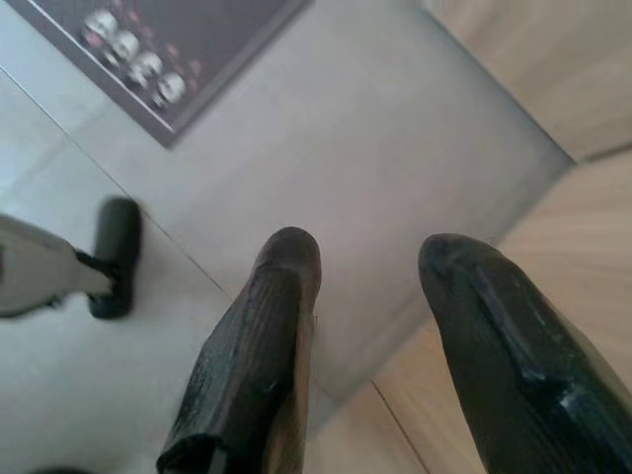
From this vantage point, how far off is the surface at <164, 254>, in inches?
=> around 24.2 in
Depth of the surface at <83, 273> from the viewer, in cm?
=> around 46.7 cm
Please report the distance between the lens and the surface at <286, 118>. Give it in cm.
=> around 62.4 cm
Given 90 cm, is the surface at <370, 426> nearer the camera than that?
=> yes
